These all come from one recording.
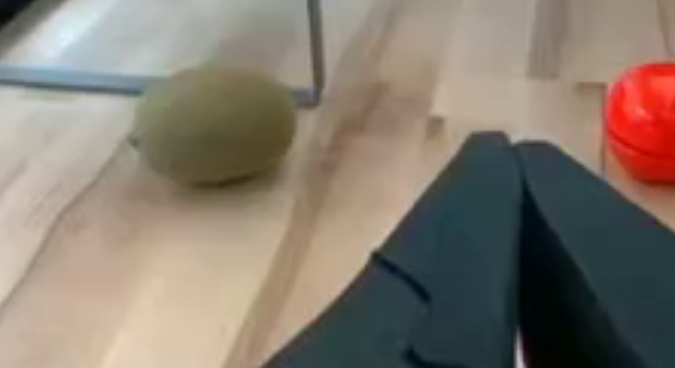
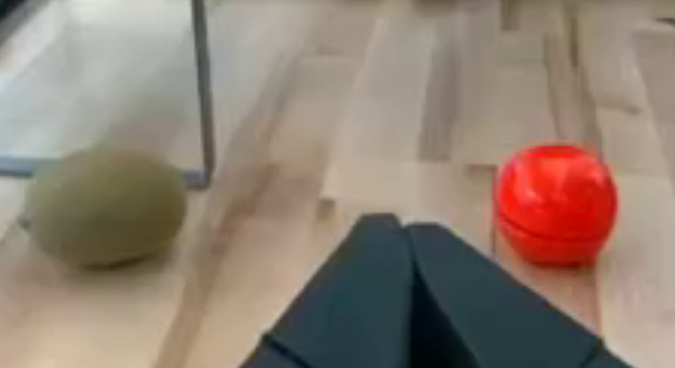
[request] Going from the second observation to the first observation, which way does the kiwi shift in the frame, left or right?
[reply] Right.
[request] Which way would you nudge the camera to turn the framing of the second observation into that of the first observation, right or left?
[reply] Left.
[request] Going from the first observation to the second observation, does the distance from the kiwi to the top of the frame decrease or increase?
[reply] Increase.
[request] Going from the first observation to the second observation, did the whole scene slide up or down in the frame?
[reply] Down.
